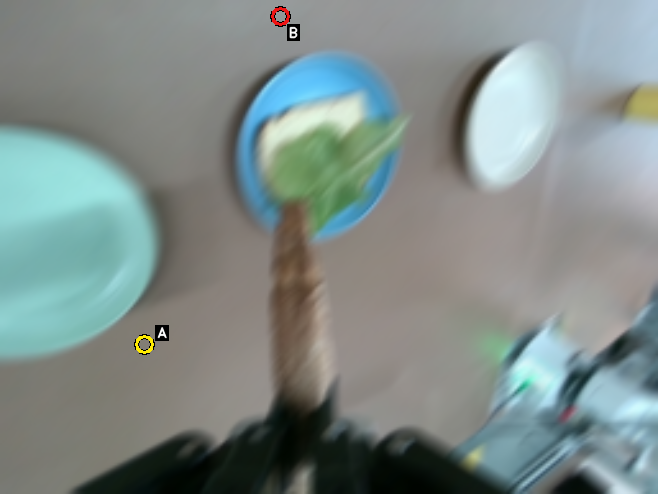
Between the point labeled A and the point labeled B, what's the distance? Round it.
about 15 inches
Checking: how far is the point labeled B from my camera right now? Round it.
about 15 inches
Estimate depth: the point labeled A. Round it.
about 17 inches
